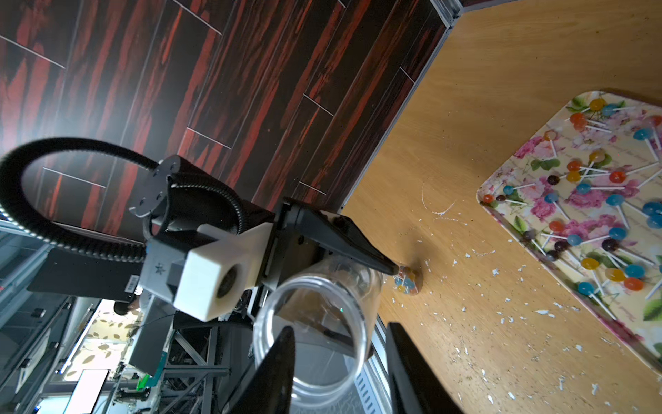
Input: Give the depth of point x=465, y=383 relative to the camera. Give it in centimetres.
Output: Around 36.1 cm.
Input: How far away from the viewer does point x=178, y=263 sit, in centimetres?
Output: Point x=178, y=263 sits about 11.9 cm away.
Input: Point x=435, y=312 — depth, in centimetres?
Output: 43.3 cm or so.
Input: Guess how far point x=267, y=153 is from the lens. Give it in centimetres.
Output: Its depth is about 70.4 cm.
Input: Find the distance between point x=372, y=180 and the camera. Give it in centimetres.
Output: Maybe 71.7 cm.
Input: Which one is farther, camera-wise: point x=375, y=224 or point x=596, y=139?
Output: That's point x=375, y=224.
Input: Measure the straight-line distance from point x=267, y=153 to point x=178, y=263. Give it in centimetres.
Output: ~62.3 cm
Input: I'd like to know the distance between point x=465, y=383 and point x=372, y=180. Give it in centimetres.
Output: About 49.4 cm, straight-line.
